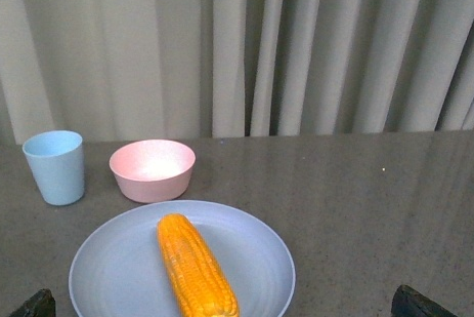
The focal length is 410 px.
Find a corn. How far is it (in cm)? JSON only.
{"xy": [205, 296], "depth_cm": 35.0}
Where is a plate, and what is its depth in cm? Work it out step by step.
Location: (121, 291)
Opposite edges: (69, 282), (295, 282)
Span in the image = 295 − 69 = 226 px
Physical span ≈ 21.7 cm
Depth = focal length × physical span ÷ span in the image = 410 × 21.7 ÷ 226 = 39.4 cm
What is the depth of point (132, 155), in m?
0.61
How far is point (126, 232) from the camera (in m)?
0.47
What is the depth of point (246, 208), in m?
0.54
